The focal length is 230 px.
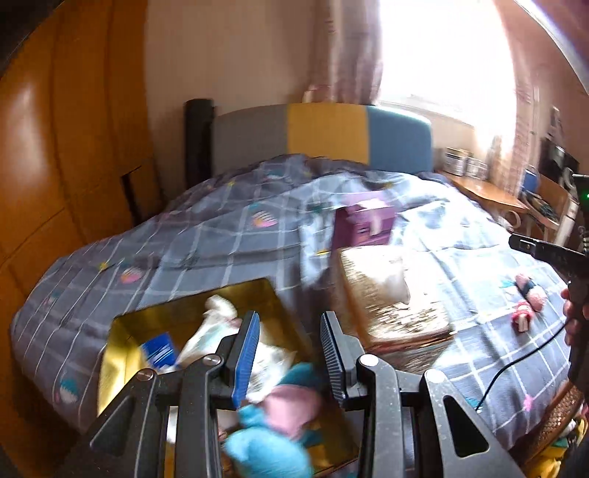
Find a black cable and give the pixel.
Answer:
[511,364]

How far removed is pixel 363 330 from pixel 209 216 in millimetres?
560

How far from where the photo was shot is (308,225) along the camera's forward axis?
1.891 ft

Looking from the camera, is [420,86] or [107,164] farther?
[420,86]

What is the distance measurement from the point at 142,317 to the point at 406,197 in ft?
2.69

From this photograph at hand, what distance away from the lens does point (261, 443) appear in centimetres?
13.8

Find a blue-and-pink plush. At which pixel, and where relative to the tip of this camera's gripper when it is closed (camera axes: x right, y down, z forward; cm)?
(279, 408), offset (-0.9, 11.3, 5.3)

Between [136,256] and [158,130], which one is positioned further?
[158,130]

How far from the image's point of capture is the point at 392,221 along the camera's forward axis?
1.193ft

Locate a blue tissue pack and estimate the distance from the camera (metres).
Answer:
(158,349), 0.264 metres

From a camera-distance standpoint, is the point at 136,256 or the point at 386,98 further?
the point at 386,98

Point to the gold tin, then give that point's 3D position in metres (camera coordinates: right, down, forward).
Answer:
[121, 357], at (-0.267, 0.160, 0.259)

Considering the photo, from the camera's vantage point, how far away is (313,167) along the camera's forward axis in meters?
0.97

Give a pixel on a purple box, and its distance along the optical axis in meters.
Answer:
[364,224], 0.335 meters

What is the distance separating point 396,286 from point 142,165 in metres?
1.43

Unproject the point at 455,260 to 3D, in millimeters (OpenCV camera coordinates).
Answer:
(405, 8, 441)

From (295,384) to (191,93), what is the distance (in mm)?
1489

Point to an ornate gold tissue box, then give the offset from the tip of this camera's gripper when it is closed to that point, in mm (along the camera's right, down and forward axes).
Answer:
(393,294), offset (111, 6, 89)

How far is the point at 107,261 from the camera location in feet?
1.64

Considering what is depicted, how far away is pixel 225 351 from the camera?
0.271 feet

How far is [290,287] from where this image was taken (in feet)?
1.29

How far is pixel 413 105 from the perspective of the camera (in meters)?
1.05

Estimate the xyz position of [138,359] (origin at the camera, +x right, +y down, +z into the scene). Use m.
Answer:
(-0.238, 0.163, 0.272)
